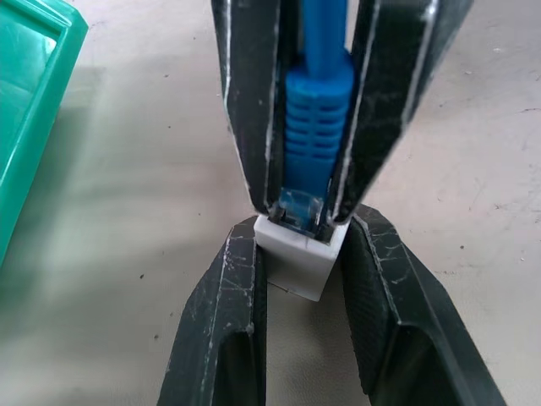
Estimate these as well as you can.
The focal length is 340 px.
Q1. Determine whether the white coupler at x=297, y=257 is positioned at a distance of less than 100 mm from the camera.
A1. Yes

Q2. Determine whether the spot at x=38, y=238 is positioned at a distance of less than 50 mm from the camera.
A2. No

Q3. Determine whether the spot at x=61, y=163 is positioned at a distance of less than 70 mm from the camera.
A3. No

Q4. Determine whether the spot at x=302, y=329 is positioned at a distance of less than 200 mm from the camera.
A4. Yes

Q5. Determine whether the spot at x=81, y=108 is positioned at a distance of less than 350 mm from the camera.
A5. Yes

